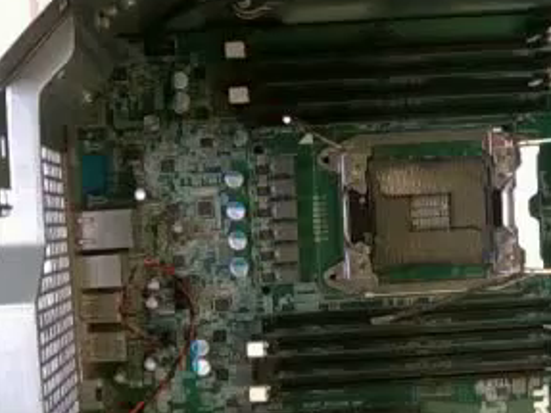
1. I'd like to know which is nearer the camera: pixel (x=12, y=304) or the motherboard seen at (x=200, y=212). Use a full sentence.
When pixel (x=12, y=304) and the motherboard seen at (x=200, y=212) are compared by distance to the camera, the closer is pixel (x=12, y=304).
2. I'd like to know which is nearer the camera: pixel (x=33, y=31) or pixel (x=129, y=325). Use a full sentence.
When pixel (x=33, y=31) and pixel (x=129, y=325) are compared by distance to the camera, the closer is pixel (x=33, y=31).
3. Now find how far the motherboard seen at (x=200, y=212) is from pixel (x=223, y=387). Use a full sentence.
The distance separating pixel (x=223, y=387) and the motherboard seen at (x=200, y=212) is roughly 8.4 cm.
